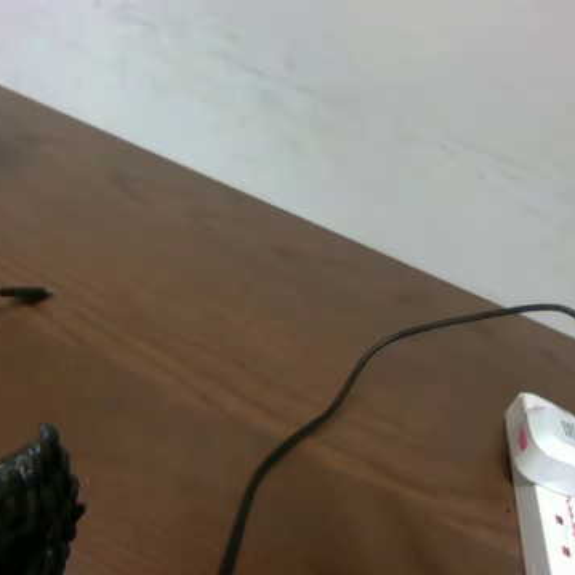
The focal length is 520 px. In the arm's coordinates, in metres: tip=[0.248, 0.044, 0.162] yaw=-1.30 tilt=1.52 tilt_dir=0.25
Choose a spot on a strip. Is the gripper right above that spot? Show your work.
Strip: at (550, 479)
Where the gripper would land: below the image
Gap right in the image ≈ 0.198 m
Gap up in the image ≈ 0.165 m
Image right, in the arm's axes = (cos(yaw), sin(yaw)) = (cos(-1.30), sin(-1.30)) = (0.267, -0.964)
Image up, in the arm's axes = (-sin(yaw), cos(yaw)) = (0.964, 0.267)
Move = gap right × image right + gap up × image up = 0.198 × (0.267, -0.964) + 0.165 × (0.964, 0.267) = (0.212, -0.147) m
New position = tip + move = (0.248, 0.044) + (0.212, -0.147) = (0.460, -0.103) m
Length of the move = √(0.212² + (-0.147)²) = 0.258 m
Lined up (within 0.02 m)? 0.258 ≥ 0.02, so no
